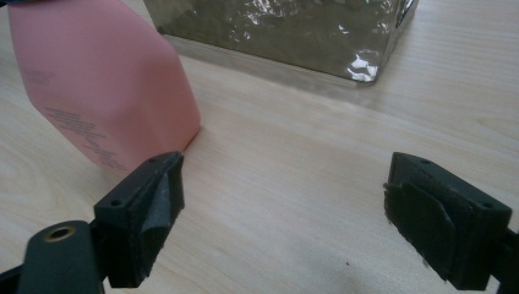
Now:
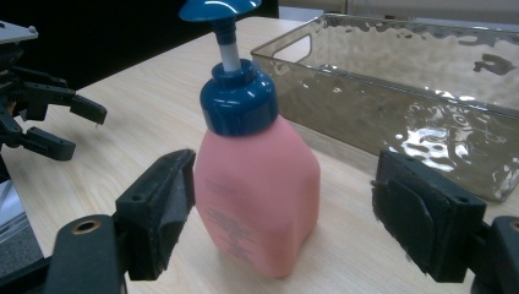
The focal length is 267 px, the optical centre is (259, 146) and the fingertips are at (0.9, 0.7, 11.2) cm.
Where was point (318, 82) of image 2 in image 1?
out of view
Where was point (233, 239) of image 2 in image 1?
[92, 143]
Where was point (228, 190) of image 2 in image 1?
[47, 75]
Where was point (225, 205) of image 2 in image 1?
[55, 96]
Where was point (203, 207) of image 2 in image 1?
[44, 110]
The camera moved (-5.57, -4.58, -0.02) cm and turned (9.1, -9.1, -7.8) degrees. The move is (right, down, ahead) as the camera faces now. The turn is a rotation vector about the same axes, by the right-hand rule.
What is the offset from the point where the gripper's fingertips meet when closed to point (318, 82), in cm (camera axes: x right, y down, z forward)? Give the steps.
Match in image 1: out of view, so can't triangulate
Depth ~ 25.2 cm
Right of the camera = (x - centre x) * depth / focal length = (318 - 259) * 25.2 / 267 = 5.6 cm
Down from the camera = (y - centre y) * depth / focal length = (82 - 146) * 25.2 / 267 = -6.0 cm
From the fingertips = (right, down, depth) - fingertips = (5.6, -6.0, 25.2) - (0.9, 0.7, 11.2) = (4.7, -6.7, 14.0) cm
Is that point where the fingertips would close? no
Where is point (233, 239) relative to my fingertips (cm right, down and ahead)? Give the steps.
Match in image 1: (92, 143)
Lens distortion: small
With the camera's turn undone = (92, 143) rotated by (-9.1, 9.1, 7.8) degrees = (144, 166)
Shift in x = 144 - 233 = -89 px
Pixels from centre = 144 - 259 = -115 px
Depth = (focal length * move right - pixels from centre * move ahead) / shift = (267 * (-5.57) - (-115) * (-0.02)) / (-89) = (-1487.19 - 2.3) / (-89) = -1489.49 / (-89) = 16.7 cm
Right of the camera = (x - centre x) * depth / focal length = (233 - 259) * 16.7 / 267 = -1.6 cm
Down from the camera = (y - centre y) * depth / focal length = (239 - 146) * 16.7 / 267 = 5.8 cm
From the fingertips = (right, down, depth) - fingertips = (-1.6, 5.8, 16.7) - (0.9, 0.7, 11.2) = (-2.5, 5.1, 5.5) cm
Is that point where the fingertips would close? no
